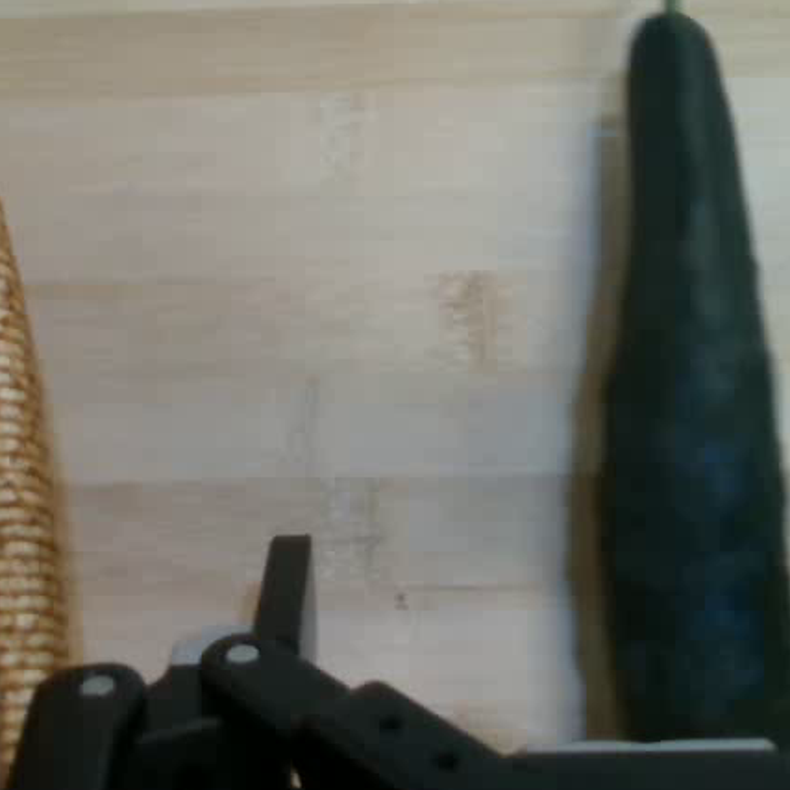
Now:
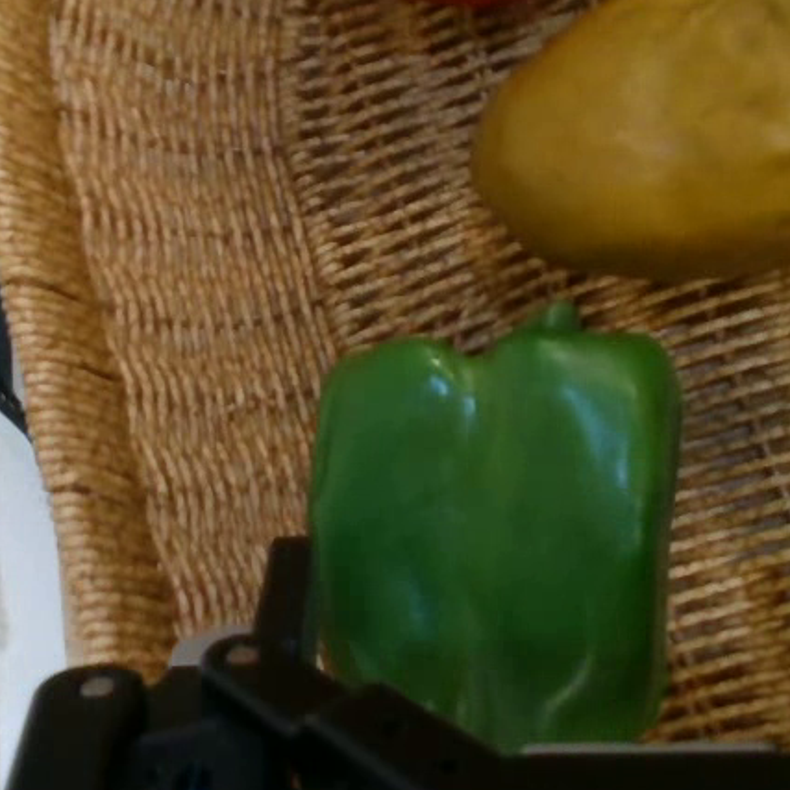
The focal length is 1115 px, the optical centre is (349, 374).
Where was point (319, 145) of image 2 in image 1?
out of view
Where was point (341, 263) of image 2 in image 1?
out of view
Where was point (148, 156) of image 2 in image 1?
out of view
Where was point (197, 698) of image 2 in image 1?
on the gripper
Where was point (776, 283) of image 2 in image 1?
out of view
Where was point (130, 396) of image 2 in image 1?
out of view
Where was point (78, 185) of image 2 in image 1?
out of view
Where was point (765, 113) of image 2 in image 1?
out of view
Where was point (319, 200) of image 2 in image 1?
out of view
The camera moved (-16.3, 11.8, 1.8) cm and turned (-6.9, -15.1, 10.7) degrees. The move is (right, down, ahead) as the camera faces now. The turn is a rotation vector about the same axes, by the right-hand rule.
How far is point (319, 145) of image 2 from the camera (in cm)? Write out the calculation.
Same point in image 1: out of view, so can't triangulate
Depth by eye ≈ 28.6 cm
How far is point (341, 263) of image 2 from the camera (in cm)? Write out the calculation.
Same point in image 1: out of view, so can't triangulate
Depth by eye ≈ 27.9 cm
